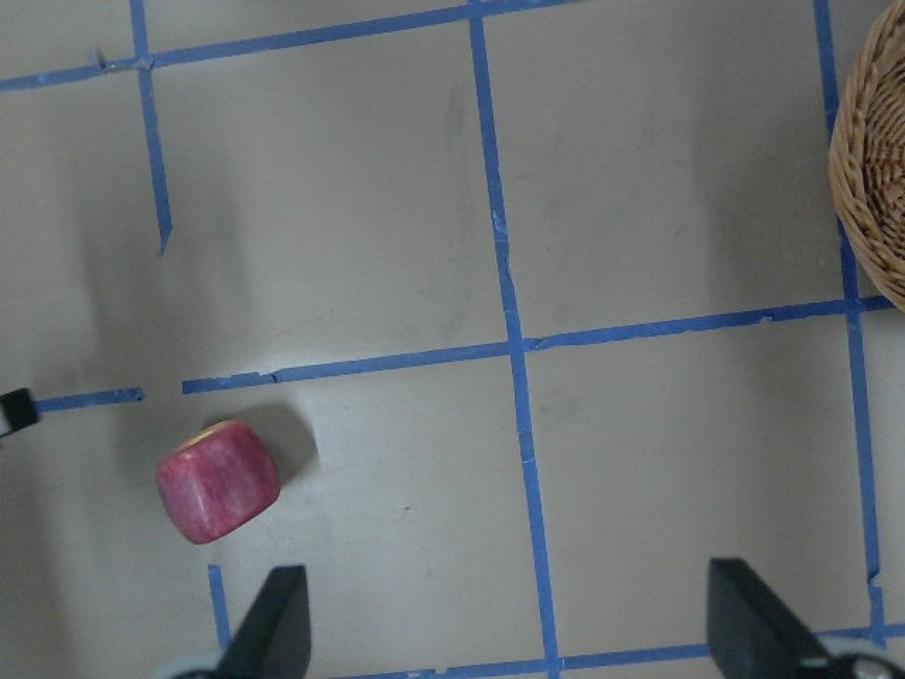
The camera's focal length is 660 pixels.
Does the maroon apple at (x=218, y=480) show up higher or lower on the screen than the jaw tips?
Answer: Higher
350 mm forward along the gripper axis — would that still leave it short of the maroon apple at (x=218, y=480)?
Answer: Nope
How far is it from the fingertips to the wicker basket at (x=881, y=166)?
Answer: 43.2 cm
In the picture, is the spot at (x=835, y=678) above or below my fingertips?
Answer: Below
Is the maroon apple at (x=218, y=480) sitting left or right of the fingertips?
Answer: Left
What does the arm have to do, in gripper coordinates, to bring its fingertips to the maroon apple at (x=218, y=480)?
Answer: Left: 16.9 cm, down: 6.5 cm, forward: 26.8 cm
